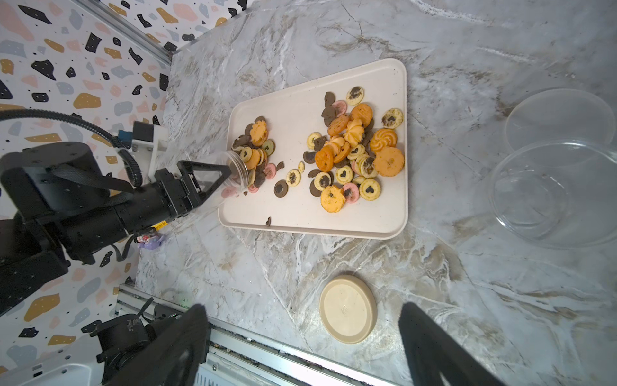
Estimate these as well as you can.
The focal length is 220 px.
### Advance the TCP 0.2 m along its approach direction: would it remain short of the round beige lid?
[1] No
[2] Yes
1

### I need to center on the round beige lid. Shift left or right?
[1] left
[2] right
2

